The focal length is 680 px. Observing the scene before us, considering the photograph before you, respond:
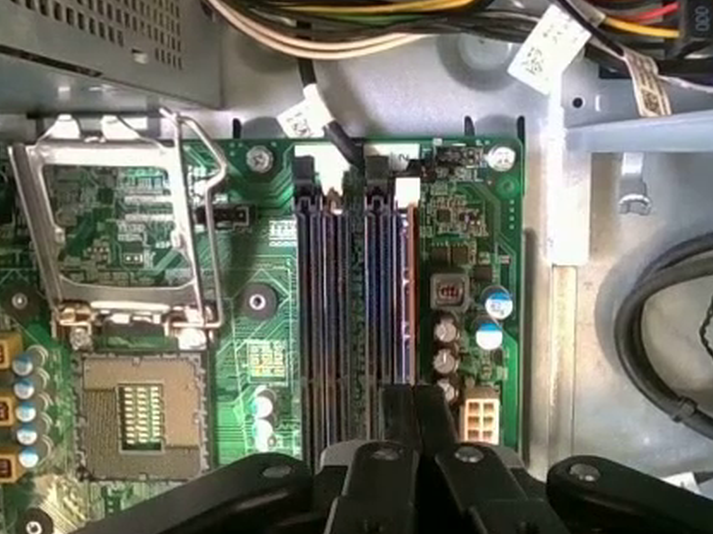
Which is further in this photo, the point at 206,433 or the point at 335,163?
the point at 206,433

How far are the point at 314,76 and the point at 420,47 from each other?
3.5 centimetres

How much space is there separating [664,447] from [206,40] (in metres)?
0.196

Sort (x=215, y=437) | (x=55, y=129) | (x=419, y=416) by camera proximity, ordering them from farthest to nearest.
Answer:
(x=215, y=437) → (x=55, y=129) → (x=419, y=416)

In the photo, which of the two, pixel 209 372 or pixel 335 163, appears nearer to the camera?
pixel 335 163

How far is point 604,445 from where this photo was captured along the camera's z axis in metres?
0.230

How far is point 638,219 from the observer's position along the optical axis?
8.48 inches

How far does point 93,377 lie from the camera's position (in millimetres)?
213

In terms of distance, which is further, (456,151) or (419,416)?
(456,151)

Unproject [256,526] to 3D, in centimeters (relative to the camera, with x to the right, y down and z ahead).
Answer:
(-1.5, 3.9, 10.4)

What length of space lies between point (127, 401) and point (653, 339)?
0.561 ft

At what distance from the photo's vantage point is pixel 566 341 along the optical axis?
22.3cm

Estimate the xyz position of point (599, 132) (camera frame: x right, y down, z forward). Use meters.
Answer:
(0.060, -0.034, 0.166)

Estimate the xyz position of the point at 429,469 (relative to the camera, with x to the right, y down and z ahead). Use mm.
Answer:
(13, 36, 124)

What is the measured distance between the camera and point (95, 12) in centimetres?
11.9

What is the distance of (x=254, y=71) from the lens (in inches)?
8.18

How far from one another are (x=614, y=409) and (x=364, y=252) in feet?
0.333

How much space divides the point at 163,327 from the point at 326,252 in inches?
2.22

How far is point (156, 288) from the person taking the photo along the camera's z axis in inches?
7.96

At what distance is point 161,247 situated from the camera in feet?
0.683

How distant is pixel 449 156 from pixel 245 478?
11.9 centimetres

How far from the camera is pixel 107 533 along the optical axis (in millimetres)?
94

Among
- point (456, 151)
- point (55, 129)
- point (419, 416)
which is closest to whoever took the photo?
point (419, 416)
